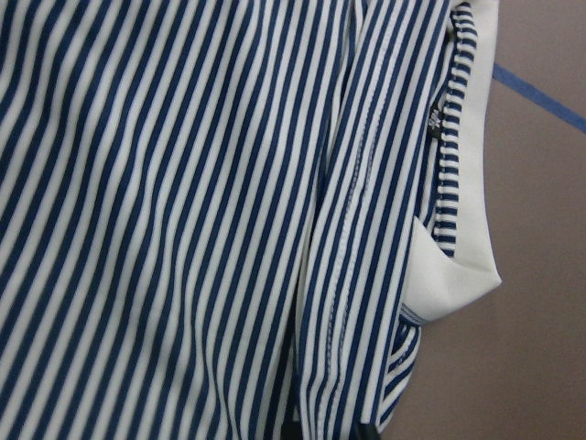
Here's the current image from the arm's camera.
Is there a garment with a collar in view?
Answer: Yes, there is.
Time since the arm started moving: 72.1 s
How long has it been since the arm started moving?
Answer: 72.1 s
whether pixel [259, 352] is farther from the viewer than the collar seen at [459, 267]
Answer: No.
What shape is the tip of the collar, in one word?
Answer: Pointed
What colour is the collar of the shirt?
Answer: The collar is white.
